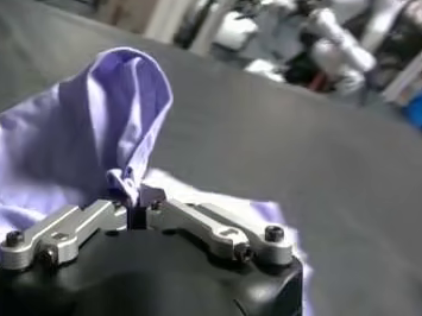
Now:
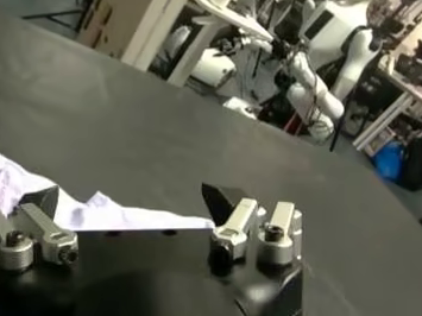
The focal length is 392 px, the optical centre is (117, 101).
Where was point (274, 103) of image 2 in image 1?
[299, 62]
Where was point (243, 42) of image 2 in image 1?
[264, 2]
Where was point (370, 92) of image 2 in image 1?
[399, 40]
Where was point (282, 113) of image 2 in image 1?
[307, 71]
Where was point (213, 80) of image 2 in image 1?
[235, 43]
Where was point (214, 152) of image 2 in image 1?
[251, 120]
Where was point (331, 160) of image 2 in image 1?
[365, 117]
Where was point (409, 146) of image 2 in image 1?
out of view
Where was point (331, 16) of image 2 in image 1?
out of view
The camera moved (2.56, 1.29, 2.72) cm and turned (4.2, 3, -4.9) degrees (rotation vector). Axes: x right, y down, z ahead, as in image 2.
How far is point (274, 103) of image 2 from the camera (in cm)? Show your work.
Match in image 1: (299, 62)
Lens distortion: small
With the camera's turn undone = (299, 62) rotated by (-4.2, -3, 4.9) degrees = (275, 106)
Shift in y = 106 − 103 = 3 px, too small to triangulate
Estimated depth ≈ 230.8 cm
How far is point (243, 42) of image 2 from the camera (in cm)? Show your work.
Match in image 1: (264, 2)
Lens distortion: small
With the camera's turn undone = (264, 2) rotated by (-4.2, -3, 4.9) degrees = (246, 45)
Shift in x = 246 − 243 = 3 px, too small to triangulate
Estimated depth ≈ 228.7 cm
